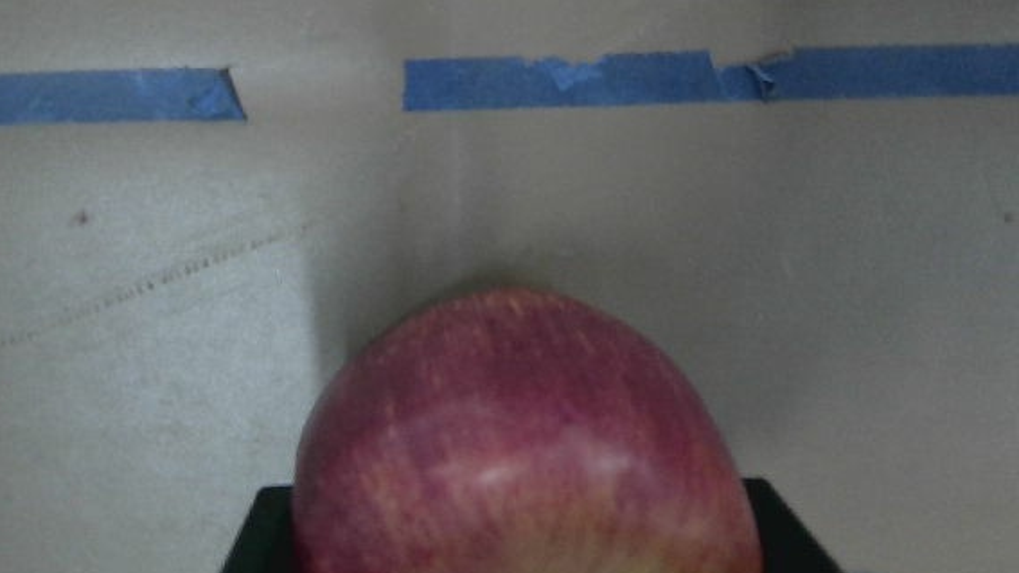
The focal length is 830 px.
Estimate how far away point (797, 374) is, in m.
0.174
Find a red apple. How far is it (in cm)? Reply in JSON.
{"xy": [518, 476], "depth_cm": 12.2}
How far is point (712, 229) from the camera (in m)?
0.168
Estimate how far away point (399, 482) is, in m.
0.125
